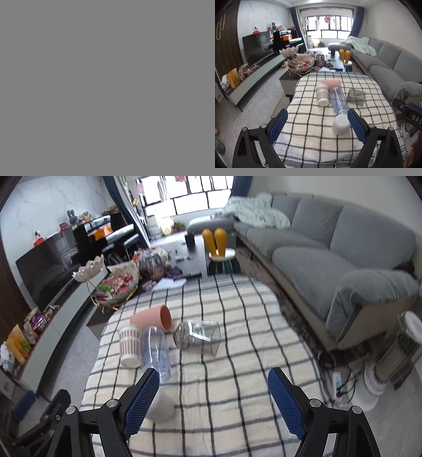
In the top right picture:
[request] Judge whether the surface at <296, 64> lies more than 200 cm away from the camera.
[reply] no
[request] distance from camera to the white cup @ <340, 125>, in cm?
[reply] Somewhere near 21.7 cm.
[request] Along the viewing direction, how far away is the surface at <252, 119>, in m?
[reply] It's about 0.755 m away.
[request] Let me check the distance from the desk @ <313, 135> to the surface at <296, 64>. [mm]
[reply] Just about 677 mm.
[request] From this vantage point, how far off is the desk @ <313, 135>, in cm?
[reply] Maybe 25.3 cm.
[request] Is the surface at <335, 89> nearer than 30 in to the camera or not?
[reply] yes
